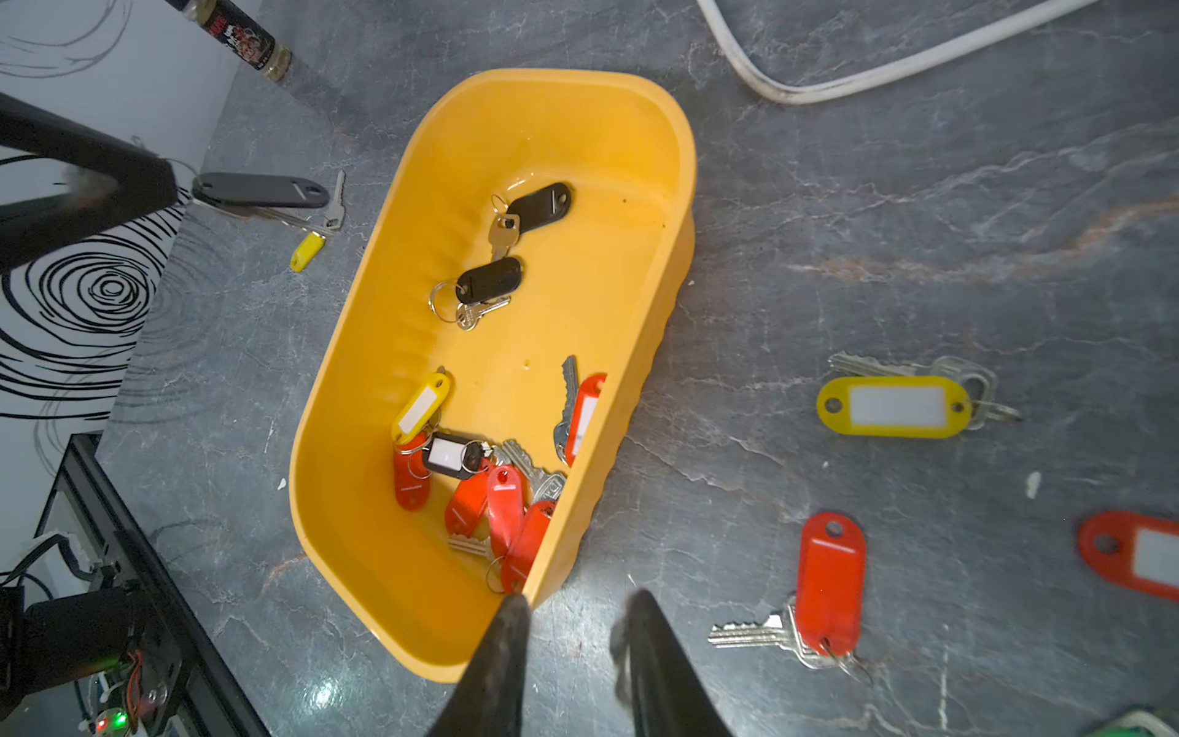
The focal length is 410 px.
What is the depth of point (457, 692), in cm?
6.4
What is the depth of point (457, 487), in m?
0.246
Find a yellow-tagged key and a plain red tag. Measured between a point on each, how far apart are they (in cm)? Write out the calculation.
Yellow-tagged key: pixel (866, 405), depth ~ 16.6 cm
Plain red tag: pixel (829, 597), depth ~ 16.0 cm
Difference across the image ~ 7.1 cm
Depth difference = 16.6 - 16.0 = 0.6 cm
Distance = sqrt(difference across the image**2 + depth difference**2) = sqrt(7.1**2 + 0.6**2) = 7.1 cm
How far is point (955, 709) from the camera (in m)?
0.142
